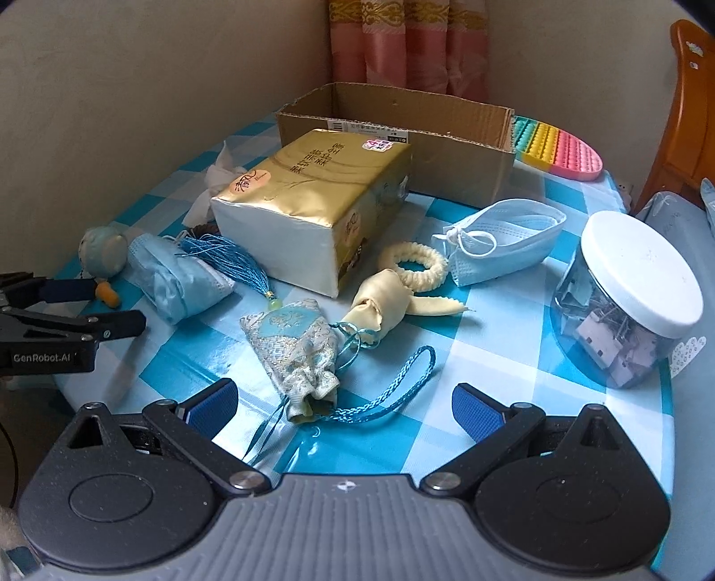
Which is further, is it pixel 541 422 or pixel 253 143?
pixel 253 143

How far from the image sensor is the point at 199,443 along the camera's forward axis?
6.8 cm

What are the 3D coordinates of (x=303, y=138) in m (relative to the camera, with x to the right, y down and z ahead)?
(-0.038, -0.143, 0.255)

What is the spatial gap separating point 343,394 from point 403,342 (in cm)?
4.8

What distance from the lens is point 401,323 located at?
0.20 m

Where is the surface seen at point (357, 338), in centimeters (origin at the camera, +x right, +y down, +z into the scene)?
(0.5, 1.6, 17.4)

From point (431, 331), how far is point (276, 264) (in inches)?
4.24

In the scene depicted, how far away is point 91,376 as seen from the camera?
0.18m

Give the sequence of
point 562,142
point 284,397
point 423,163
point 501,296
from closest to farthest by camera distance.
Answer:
1. point 284,397
2. point 501,296
3. point 423,163
4. point 562,142

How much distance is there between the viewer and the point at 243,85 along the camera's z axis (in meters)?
0.42

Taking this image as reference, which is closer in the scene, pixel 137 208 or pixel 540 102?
pixel 137 208

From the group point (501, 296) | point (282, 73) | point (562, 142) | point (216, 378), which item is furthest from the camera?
point (282, 73)

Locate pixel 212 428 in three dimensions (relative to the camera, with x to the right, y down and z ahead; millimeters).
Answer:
(-47, 43, 105)

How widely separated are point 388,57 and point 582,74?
75.6 cm

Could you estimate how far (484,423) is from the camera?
10.4 centimetres

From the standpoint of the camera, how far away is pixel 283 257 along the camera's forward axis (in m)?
0.21

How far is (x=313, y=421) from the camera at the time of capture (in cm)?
16.0

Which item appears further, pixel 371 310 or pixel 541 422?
pixel 371 310

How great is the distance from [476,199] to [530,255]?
0.09m

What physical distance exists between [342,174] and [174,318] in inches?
5.64

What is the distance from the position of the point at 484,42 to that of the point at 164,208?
1.02 metres

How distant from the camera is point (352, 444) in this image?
0.505 ft

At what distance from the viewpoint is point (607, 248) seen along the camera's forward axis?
0.14 meters
